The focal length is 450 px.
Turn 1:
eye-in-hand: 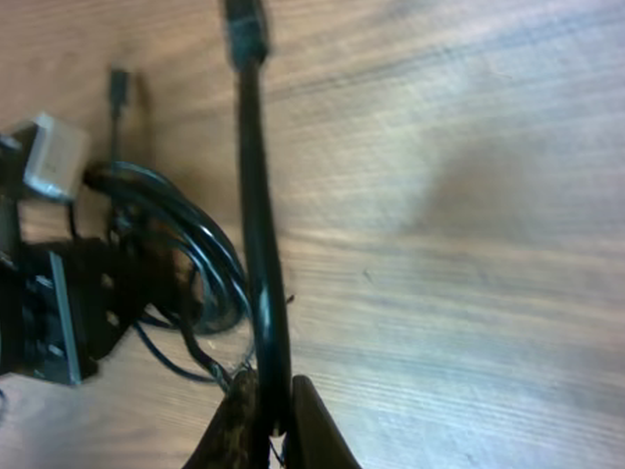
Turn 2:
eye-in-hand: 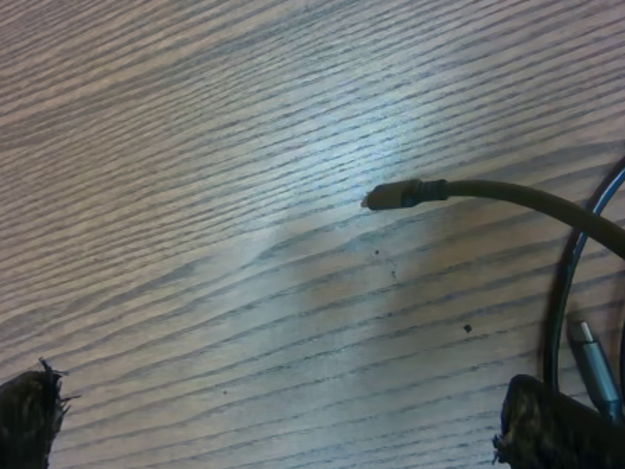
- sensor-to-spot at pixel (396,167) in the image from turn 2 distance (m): 0.183
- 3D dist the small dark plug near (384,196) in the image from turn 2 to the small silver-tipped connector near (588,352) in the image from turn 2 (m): 0.094
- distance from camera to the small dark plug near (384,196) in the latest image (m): 0.185
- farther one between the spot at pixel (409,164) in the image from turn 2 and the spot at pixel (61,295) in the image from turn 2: spot at pixel (61,295) in the image from turn 2
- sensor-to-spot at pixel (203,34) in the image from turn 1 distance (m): 0.267
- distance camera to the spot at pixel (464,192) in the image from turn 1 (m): 0.236
